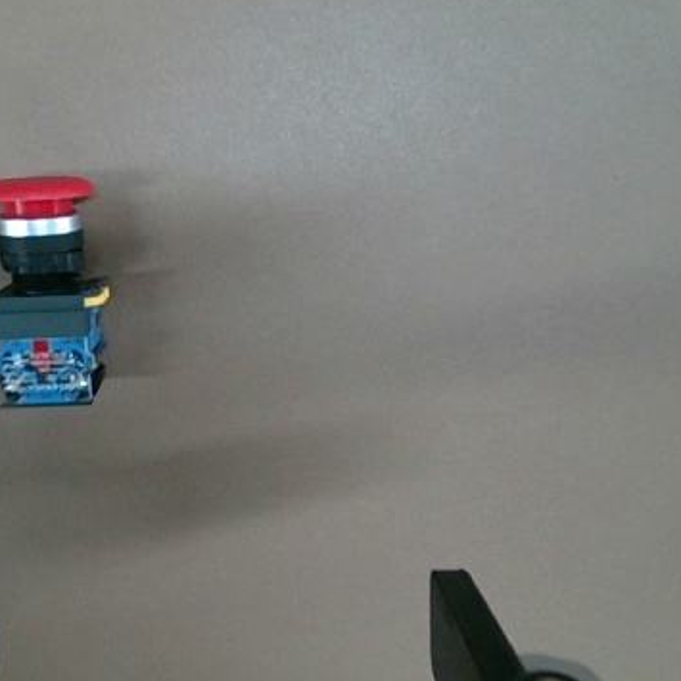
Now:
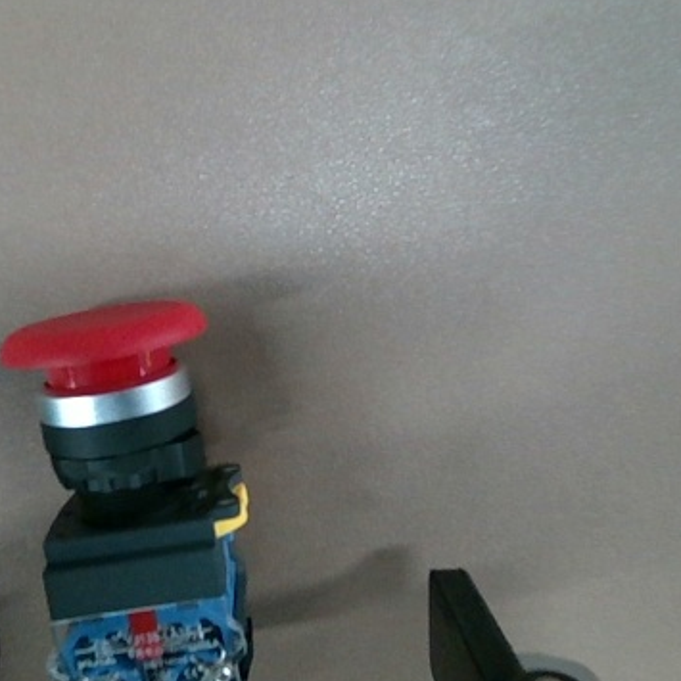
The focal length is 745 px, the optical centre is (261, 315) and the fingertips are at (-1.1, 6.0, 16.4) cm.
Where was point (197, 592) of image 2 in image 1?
[71, 334]
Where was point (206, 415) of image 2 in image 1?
[91, 245]
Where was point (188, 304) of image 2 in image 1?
[87, 180]
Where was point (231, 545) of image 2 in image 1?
[96, 317]
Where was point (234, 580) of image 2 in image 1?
[97, 338]
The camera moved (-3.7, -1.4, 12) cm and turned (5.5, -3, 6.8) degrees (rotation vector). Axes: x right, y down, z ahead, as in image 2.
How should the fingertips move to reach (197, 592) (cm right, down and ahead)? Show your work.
In image 1: (71, 334)
Lens distortion: small
Without the rotation = (71, 334) rotated by (-5.5, 3, -6.8) degrees = (118, 425)
Parallax in y = 425 - 592 = -167 px
Pixels from centre = 425 - 315 = 110 px
Depth = (focal length · move down - pixels from centre · move ahead) / parallax = (745 · (-1.4) - 110 · 12) / (-167) = (-1043 - 1320) / (-167) = -2363 / (-167) = 14.1 cm
Right of the camera = (x - centre x) · depth / focal length = (197 - 261) · 14.1 / 745 = -1.2 cm
Down from the camera = (y - centre y) · depth / focal length = (592 - 315) · 14.1 / 745 = 5.2 cm
From the fingertips = (right, down, depth) - fingertips = (-1.2, 5.2, 14.1) - (-1.1, 6.0, 16.4) = (-0.1, -0.8, -2.3) cm
Would closing now pinch that exact spot? yes
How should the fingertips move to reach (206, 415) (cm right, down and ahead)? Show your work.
In image 1: (91, 245)
Lens distortion: small
Without the rotation = (91, 245) rotated by (-5.5, 3, -6.8) degrees = (129, 335)
Parallax in y = 335 - 415 = -80 px
Pixels from centre = 335 - 315 = 20 px
Depth = (focal length · move down - pixels from centre · move ahead) / parallax = (745 · (-1.4) - 20 · 12) / (-80) = (-1043 - 240) / (-80) = -1283 / (-80) = 16.0 cm
Right of the camera = (x - centre x) · depth / focal length = (206 - 261) · 16.0 / 745 = -1.2 cm
Down from the camera = (y - centre y) · depth / focal length = (415 - 315) · 16.0 / 745 = 2.1 cm
From the fingertips = (right, down, depth) - fingertips = (-1.2, 2.1, 16.0) - (-1.1, 6.0, 16.4) = (-0.1, -3.9, -0.4) cm
Would closing now pinch that exact spot? no
